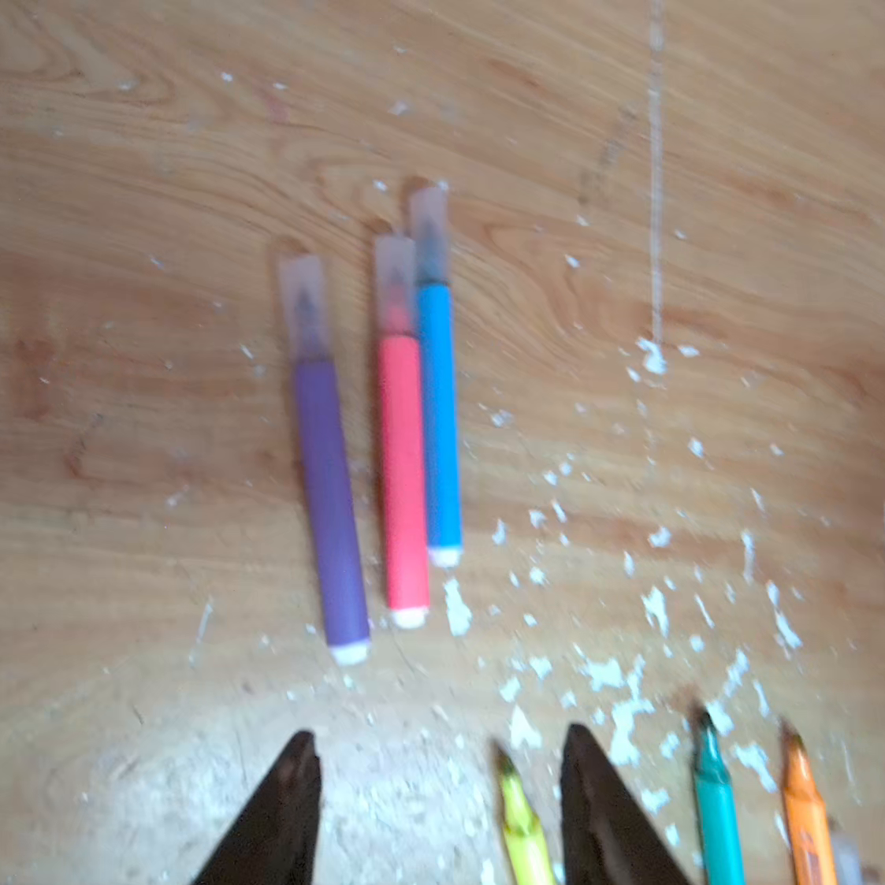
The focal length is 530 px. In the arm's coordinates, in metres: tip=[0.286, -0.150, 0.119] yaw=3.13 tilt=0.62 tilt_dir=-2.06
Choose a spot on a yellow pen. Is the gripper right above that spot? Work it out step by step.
Yellow pen: at (523, 828)
Where the gripper would land: (336, 631)
Error right in the picture ~ 0.073 m
Error up in the picture ~ -0.075 m
Picture right, in the arm's axes = (cos(yaw), sin(yaw)) = (cos(3.13), sin(3.13)) = (-1.000, 0.012)
Picture up, in the arm's axes = (-sin(yaw), cos(yaw)) = (-0.012, -1.000)
Move = error right * picture right + error up * picture up = 0.073 * (-1.000, 0.012) + (-0.075) * (-0.012, -1.000) = (-0.072, 0.076) m
New position = tip + move = (0.286, -0.150) + (-0.072, 0.076) = (0.214, -0.074) m
Length of the move = sqrt((-0.072)**2 + 0.076**2) = 0.105 m
Lined up (within 0.02 m)? 0.105 >= 0.02, so no
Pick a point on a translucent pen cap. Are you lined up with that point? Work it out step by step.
Translucent pen cap: at (303, 289)
Where the gripper would land: (336, 631)
Error right in the picture ~ -0.012 m
Error up in the picture ~ 0.117 m
Picture right, in the arm's axes = (cos(yaw), sin(yaw)) = (cos(3.13), sin(3.13)) = (-1.000, 0.012)
Picture up, in the arm's axes = (-sin(yaw), cos(yaw)) = (-0.012, -1.000)
Move = error right * picture right + error up * picture up = -0.012 * (-1.000, 0.012) + 0.117 * (-0.012, -1.000) = (0.011, -0.117) m
New position = tip + move = (0.286, -0.150) + (0.011, -0.117) = (0.297, -0.267) m
Length of the move = sqrt(0.011**2 + (-0.117)**2) = 0.118 m
Lined up (within 0.02 m)? 0.118 >= 0.02, so no
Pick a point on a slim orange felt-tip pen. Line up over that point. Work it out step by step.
Slim orange felt-tip pen: at (802, 798)
Where the gripper would land: (336, 631)
Error right in the picture ~ 0.219 m
Error up in the picture ~ -0.088 m
Picture right, in the arm's axes = (cos(yaw), sin(yaw)) = (cos(3.13), sin(3.13)) = (-1.000, 0.012)
Picture up, in the arm's axes = (-sin(yaw), cos(yaw)) = (-0.012, -1.000)
Move = error right * picture right + error up * picture up = 0.219 * (-1.000, 0.012) + (-0.088) * (-0.012, -1.000) = (-0.218, 0.091) m
New position = tip + move = (0.286, -0.150) + (-0.218, 0.091) = (0.068, -0.059) m
Length of the move = sqrt((-0.218)**2 + 0.091**2) = 0.236 m
Lined up before the move (within 0.02 m)? 0.236 >= 0.02, so no
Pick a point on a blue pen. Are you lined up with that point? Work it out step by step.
Blue pen: at (429, 201)
Where the gripper would land: (336, 631)
Error right in the picture ~ 0.034 m
Error up in the picture ~ 0.151 m
Picture right, in the arm's axes = (cos(yaw), sin(yaw)) = (cos(3.13), sin(3.13)) = (-1.000, 0.012)
Picture up, in the arm's axes = (-sin(yaw), cos(yaw)) = (-0.012, -1.000)
Move = error right * picture right + error up * picture up = 0.034 * (-1.000, 0.012) + 0.151 * (-0.012, -1.000) = (-0.036, -0.151) m
New position = tip + move = (0.286, -0.150) + (-0.036, -0.151) = (0.250, -0.301) m
Length of the move = sqrt((-0.036)**2 + (-0.151)**2) = 0.155 m
Lined up (within 0.02 m)? 0.155 >= 0.02, so no
